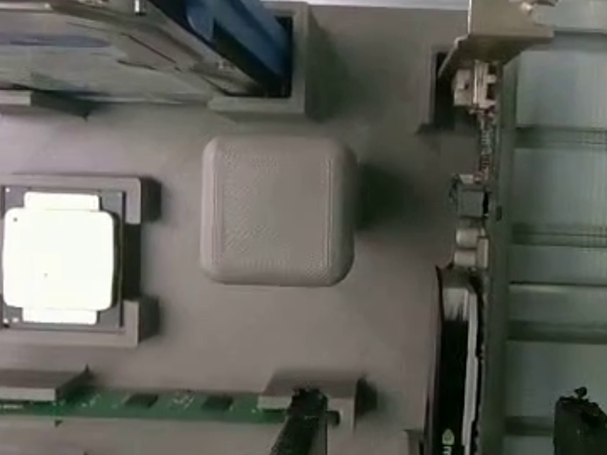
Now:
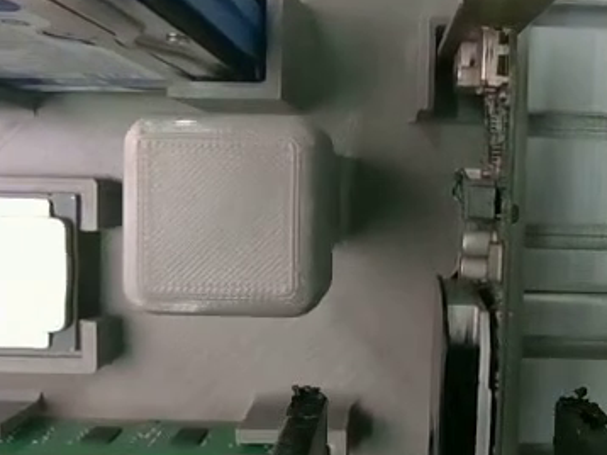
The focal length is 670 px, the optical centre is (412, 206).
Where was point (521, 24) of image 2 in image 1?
[506, 59]
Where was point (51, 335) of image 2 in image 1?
[99, 313]
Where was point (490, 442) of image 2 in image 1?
[476, 402]
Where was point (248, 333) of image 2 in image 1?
[269, 315]
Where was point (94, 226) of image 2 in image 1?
[137, 220]
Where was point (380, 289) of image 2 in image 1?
[385, 278]
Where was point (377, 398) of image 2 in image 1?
[381, 372]
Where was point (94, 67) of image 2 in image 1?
[147, 84]
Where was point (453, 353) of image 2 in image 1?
[446, 332]
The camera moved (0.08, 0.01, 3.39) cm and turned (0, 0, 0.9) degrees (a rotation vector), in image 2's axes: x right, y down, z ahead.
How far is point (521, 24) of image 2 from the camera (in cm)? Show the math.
Same point in image 1: (506, 59)
Lens distortion: small
Corrected for the turn = (506, 59) rotated by (0, 0, -0.9) degrees = (504, 58)
Disparity in y = 58 - 24 = 34 px
Pixels from centre = 58 - 206 = -148 px
Depth = (focal length * move down - pixels from centre * move ahead) / disparity = (670 * 0.01 - (-148) * 3.39) / 34 = (6.7 - (-501.72)) / 34 = 508.42 / 34 = 15.0 cm
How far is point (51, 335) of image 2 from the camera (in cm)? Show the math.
Same point in image 1: (99, 313)
Lens distortion: small
Corrected for the turn = (99, 313) rotated by (0, 0, -0.9) degrees = (101, 318)
Disparity in x = 101 - 51 = 50 px
Pixels from centre = 101 - 412 = -311 px
Depth = (focal length * move right - pixels from centre * move ahead) / disparity = (670 * 0.08 - (-311) * 3.39) / 50 = (53.6 - (-1054.29)) / 50 = 1107.89 / 50 = 22.2 cm
